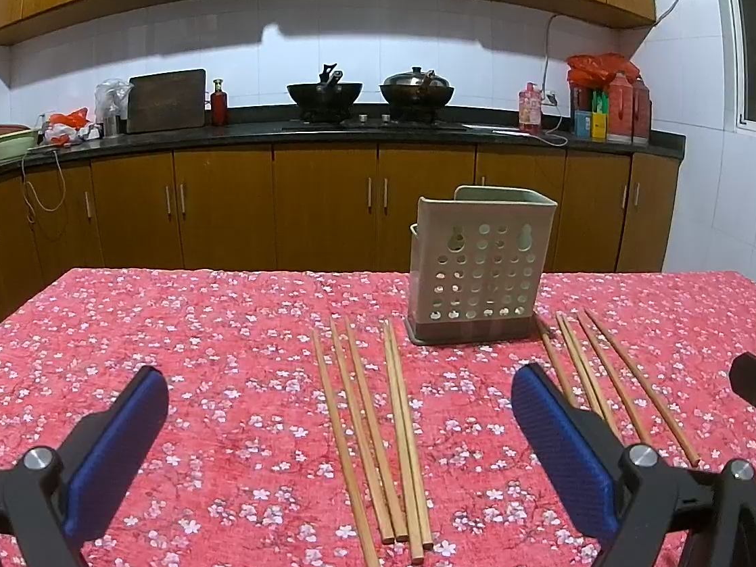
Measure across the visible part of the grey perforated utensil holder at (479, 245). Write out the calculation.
Physical span ≈ 15.7 cm
Edges: (478, 341), (485, 186)
Span in pixels = √((485 − 478)² + (341 − 186)²) = 155 px
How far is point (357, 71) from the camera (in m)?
1.903
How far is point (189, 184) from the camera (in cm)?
147.5
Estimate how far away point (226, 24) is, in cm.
179.6
